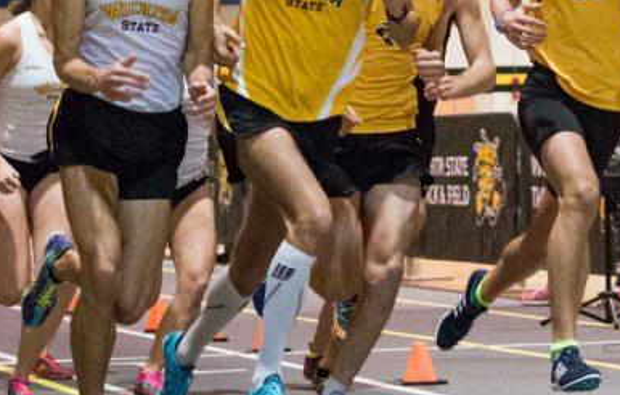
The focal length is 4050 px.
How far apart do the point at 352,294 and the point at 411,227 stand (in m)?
1.04

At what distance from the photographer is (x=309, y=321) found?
1031 inches

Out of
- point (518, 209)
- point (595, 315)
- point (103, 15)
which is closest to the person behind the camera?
point (103, 15)

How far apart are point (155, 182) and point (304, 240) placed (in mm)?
753

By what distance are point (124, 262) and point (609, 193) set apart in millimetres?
13066

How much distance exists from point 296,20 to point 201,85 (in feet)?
3.65

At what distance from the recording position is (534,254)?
16602 millimetres

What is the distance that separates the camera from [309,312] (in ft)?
90.6

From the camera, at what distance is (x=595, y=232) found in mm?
28314

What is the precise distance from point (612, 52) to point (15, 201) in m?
3.92

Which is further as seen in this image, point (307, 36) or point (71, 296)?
point (71, 296)

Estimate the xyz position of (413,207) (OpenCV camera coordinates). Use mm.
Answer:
(388, 39, 15191)

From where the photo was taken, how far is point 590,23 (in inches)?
621

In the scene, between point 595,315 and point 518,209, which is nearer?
point 595,315

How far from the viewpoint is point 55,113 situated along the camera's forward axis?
13843mm

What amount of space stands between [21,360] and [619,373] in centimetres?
331

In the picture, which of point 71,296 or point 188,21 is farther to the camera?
point 71,296

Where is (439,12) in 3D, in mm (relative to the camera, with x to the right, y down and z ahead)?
(527, -756, 16508)

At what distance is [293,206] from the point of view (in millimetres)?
14002

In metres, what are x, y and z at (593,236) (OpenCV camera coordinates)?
(2.01, 0.28, 28.70)

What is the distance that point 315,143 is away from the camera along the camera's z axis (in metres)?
14.6

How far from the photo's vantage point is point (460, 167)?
32874 millimetres

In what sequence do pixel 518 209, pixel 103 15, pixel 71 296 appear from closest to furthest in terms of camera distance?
pixel 103 15, pixel 71 296, pixel 518 209
